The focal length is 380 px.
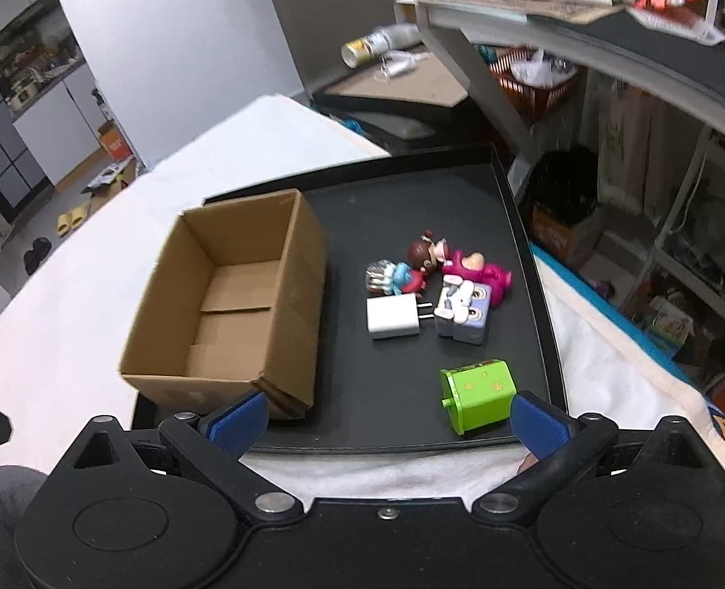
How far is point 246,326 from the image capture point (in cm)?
38.0

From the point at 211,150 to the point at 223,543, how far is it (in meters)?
0.75

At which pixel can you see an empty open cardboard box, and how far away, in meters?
[233, 311], 0.394 meters

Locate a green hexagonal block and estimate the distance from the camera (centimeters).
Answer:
[478, 396], 25.4 centimeters

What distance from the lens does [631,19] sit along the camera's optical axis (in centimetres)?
23.6

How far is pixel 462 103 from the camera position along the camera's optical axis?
524 millimetres

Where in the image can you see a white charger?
[393,315]

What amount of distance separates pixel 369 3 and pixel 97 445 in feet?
3.46

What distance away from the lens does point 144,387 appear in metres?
0.28

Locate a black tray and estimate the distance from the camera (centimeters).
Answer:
(428,203), 42.8 centimeters

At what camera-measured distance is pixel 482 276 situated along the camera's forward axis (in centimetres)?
33.0

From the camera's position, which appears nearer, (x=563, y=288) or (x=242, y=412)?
(x=242, y=412)

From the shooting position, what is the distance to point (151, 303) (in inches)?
12.62

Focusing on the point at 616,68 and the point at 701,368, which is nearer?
the point at 616,68

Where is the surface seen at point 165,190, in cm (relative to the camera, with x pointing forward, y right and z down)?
(62.7, -37.0, -19.3)

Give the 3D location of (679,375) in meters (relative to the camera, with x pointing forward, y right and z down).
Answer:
(0.242, 0.274, 0.070)

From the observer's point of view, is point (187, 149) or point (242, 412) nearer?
point (242, 412)

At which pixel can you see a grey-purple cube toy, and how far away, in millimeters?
(463, 312), 303 millimeters

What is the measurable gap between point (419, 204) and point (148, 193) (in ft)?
1.77

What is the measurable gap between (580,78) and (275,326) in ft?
2.06

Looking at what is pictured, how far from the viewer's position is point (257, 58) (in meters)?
1.42

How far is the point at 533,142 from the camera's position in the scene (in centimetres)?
61.8
